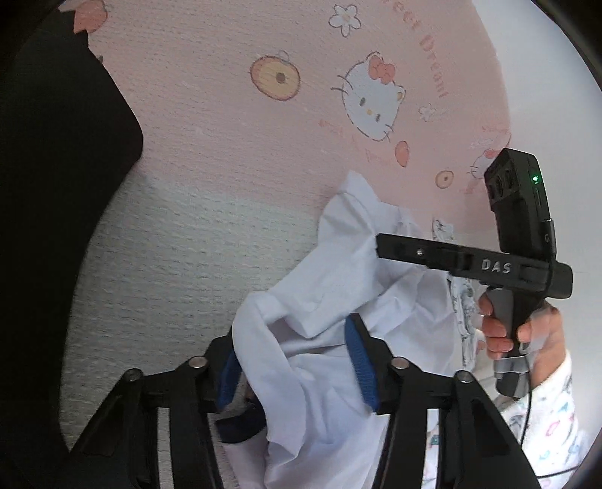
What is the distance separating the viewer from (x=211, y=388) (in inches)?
2.52

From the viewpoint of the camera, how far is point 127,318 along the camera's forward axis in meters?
0.110

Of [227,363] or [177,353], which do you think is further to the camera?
[177,353]

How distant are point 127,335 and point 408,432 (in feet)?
0.493

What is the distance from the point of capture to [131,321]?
112 millimetres

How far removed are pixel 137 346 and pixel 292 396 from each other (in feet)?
0.329

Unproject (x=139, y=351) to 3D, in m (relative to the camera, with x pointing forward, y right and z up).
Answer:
(0.109, -0.099, -0.061)

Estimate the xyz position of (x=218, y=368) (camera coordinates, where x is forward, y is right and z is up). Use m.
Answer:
(0.073, -0.030, -0.042)

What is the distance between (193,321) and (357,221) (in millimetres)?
143

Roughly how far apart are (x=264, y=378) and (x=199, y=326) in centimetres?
7.5

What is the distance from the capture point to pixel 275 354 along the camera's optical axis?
9.1 cm

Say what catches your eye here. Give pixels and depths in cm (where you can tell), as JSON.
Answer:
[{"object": "pink cartoon-cat bedsheet", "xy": [211, 124]}, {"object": "white shirt", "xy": [320, 376], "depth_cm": 10.6}]

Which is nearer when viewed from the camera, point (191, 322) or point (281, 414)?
point (281, 414)

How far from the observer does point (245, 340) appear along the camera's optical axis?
8.9cm

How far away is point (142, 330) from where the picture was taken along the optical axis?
114 mm

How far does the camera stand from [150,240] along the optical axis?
0.133m

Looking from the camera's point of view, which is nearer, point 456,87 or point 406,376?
point 406,376

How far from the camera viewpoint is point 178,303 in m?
0.135
